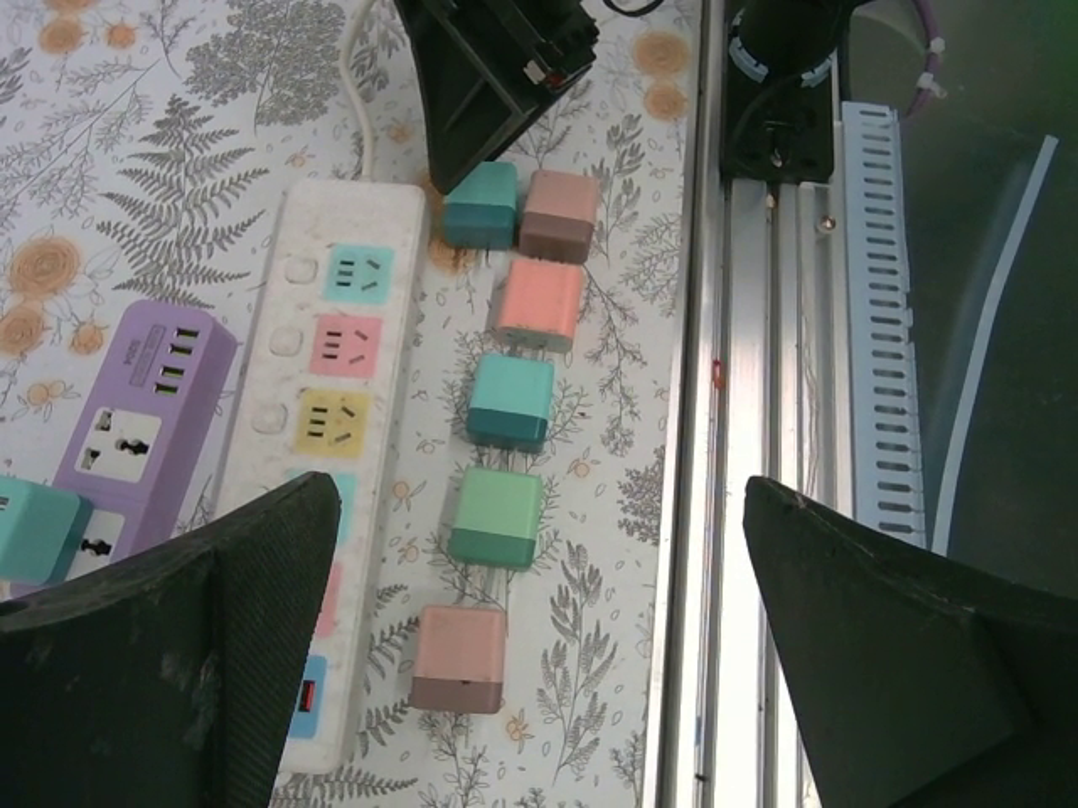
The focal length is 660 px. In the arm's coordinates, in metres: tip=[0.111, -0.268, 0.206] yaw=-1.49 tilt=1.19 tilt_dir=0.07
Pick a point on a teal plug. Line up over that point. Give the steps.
Teal plug: pixel (42, 520)
Going straight down, the gripper lands at: (537, 566)
Gap right in the image ≈ -0.212 m
Gap up in the image ≈ 0.011 m
Image right, in the arm's axes = (cos(yaw), sin(yaw)) = (cos(-1.49), sin(-1.49)) = (0.081, -0.997)
Image up, in the arm's axes = (-sin(yaw), cos(yaw)) = (0.997, 0.081)
Move = gap right × image right + gap up × image up = -0.212 × (0.081, -0.997) + 0.011 × (0.997, 0.081) = (-0.006, 0.212) m
Target = tip + move = (0.111, -0.268) + (-0.006, 0.212) = (0.105, -0.056) m
Length of the move = √((-0.006)² + 0.212²) = 0.212 m
Lined up already (within 0.02 m)? 0.212 ≥ 0.02, so no
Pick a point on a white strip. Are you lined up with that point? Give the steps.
White strip: pixel (945, 512)
Going straight down, the gripper lands at: (537, 566)
Gap right in the image ≈ 0.221 m
Gap up in the image ≈ 0.028 m
Image right, in the arm's axes = (cos(yaw), sin(yaw)) = (cos(-1.49), sin(-1.49)) = (0.081, -0.997)
Image up, in the arm's axes = (-sin(yaw), cos(yaw)) = (0.997, 0.081)
Move = gap right × image right + gap up × image up = 0.221 × (0.081, -0.997) + 0.028 × (0.997, 0.081) = (0.046, -0.218) m
Target = tip + move = (0.111, -0.268) + (0.046, -0.218) = (0.157, -0.486) m
Length of the move = √(0.046² + (-0.218)²) = 0.223 m
Lined up (within 0.02 m)? 0.223 ≥ 0.02, so no
